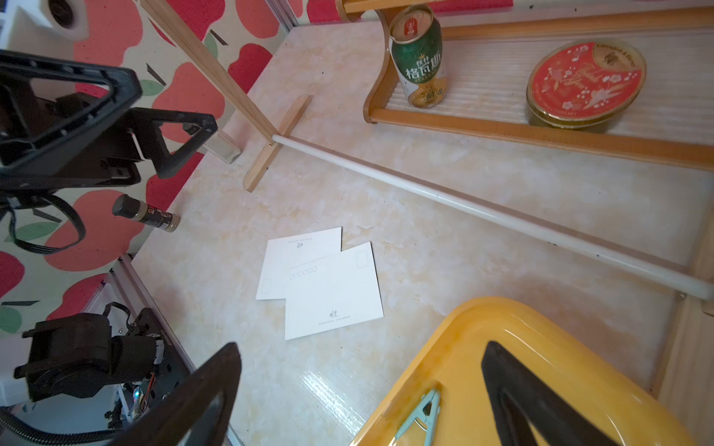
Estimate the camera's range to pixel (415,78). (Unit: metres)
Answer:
Around 0.336 m.
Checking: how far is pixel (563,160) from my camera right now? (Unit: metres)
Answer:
0.292 m or so.
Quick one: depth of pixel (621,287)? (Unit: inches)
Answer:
About 9.1 in from the camera.
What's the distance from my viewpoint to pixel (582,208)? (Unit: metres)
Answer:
About 0.266 m from the camera.
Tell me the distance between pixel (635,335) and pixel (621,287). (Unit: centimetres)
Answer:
Estimated: 3.8 cm.
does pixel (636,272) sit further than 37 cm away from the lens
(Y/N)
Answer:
N
